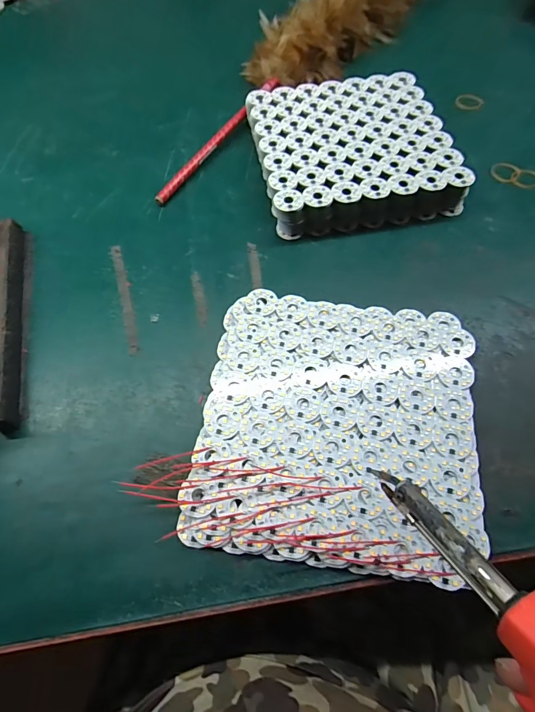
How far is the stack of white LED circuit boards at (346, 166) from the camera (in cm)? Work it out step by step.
Endpoints: (263, 181), (461, 153)
True size ≈ 23.7 cm
Size in pixels = √((461 − 263)² + (181 − 153)²) = 200 px
Focal length ≈ 400 px
Depth = focal length × true size / size in pixels = 400 × 23.7 / 200 = 47.4 cm
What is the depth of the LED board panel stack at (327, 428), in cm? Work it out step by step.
Endpoints: (179, 494), (483, 494)
True size ≈ 25.8 cm
Size in pixels = 483 − 179 = 304 px
Depth = focal length × true size / size in pixels = 400 × 25.8 / 304 = 33.9 cm
